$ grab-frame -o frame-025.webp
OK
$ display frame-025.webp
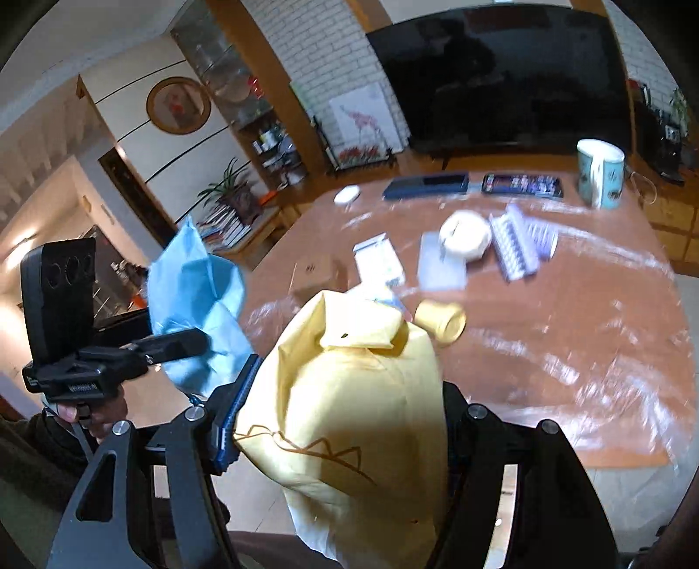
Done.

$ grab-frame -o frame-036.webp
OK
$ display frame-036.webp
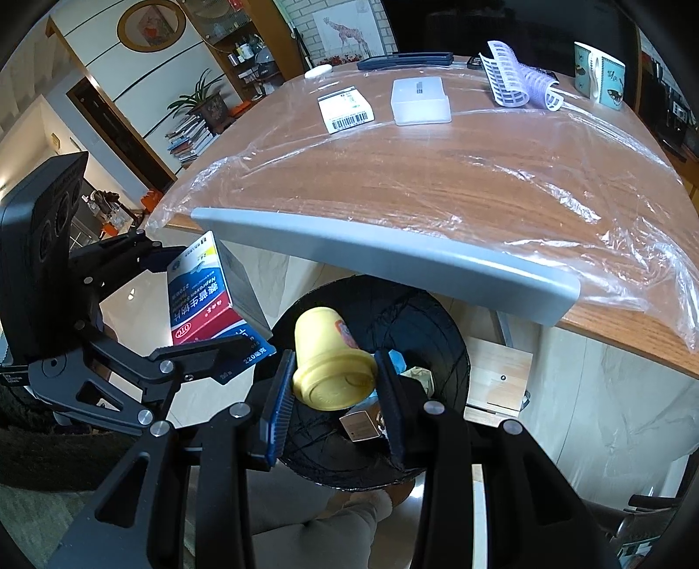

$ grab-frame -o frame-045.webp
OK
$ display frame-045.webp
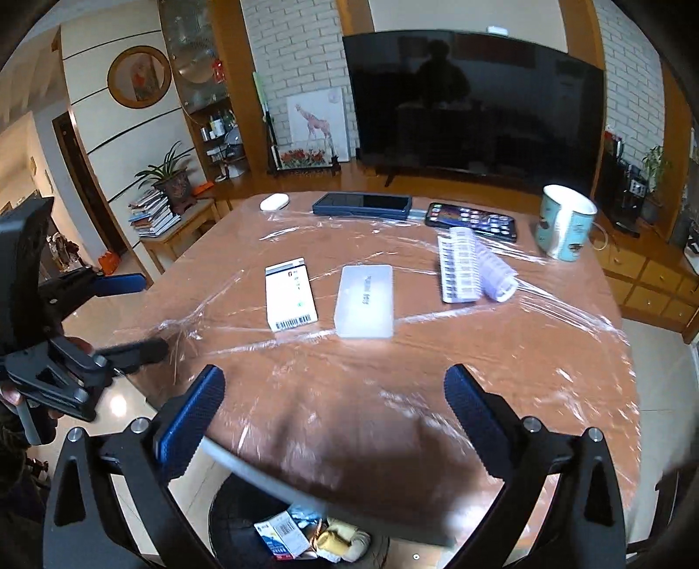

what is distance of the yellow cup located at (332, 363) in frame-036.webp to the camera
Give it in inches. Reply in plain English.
Measured from the camera, the yellow cup located at (332, 363) in frame-036.webp is 3.8 inches away.
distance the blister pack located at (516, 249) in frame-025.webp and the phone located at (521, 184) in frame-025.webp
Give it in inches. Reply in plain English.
Between the blister pack located at (516, 249) in frame-025.webp and the phone located at (521, 184) in frame-025.webp, the distance is 7.6 inches.
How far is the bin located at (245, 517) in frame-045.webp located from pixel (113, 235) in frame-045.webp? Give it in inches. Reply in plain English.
The actual distance between the bin located at (245, 517) in frame-045.webp and pixel (113, 235) in frame-045.webp is close to 129.5 inches.
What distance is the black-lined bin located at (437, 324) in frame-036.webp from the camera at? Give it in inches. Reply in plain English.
From where the picture was taken, the black-lined bin located at (437, 324) in frame-036.webp is about 11.1 inches away.
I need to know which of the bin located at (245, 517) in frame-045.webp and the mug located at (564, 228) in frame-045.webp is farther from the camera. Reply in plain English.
Measured from the camera, the farther of the bin located at (245, 517) in frame-045.webp and the mug located at (564, 228) in frame-045.webp is the bin.
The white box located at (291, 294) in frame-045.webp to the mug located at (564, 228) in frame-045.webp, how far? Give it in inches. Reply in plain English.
In the real scene, the white box located at (291, 294) in frame-045.webp and the mug located at (564, 228) in frame-045.webp are separated by 14.0 inches, point to point.
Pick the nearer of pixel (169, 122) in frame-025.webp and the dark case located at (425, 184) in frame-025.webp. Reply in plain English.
Between pixel (169, 122) in frame-025.webp and the dark case located at (425, 184) in frame-025.webp, the one closer to the camera is the dark case located at (425, 184) in frame-025.webp.
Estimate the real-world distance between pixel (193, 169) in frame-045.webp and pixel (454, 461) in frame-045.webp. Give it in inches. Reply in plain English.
The vector from pixel (193, 169) in frame-045.webp to pixel (454, 461) in frame-045.webp has a length of 87.4 inches.
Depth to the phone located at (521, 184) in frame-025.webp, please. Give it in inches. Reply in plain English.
The camera is separated from the phone located at (521, 184) in frame-025.webp by 13.2 inches.
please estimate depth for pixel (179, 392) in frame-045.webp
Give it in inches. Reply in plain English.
Measured from the camera, pixel (179, 392) in frame-045.webp is 9.2 inches away.
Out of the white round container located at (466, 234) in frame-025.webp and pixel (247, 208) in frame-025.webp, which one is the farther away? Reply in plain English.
Seen from the camera, of the white round container located at (466, 234) in frame-025.webp and pixel (247, 208) in frame-025.webp the further one is pixel (247, 208) in frame-025.webp.
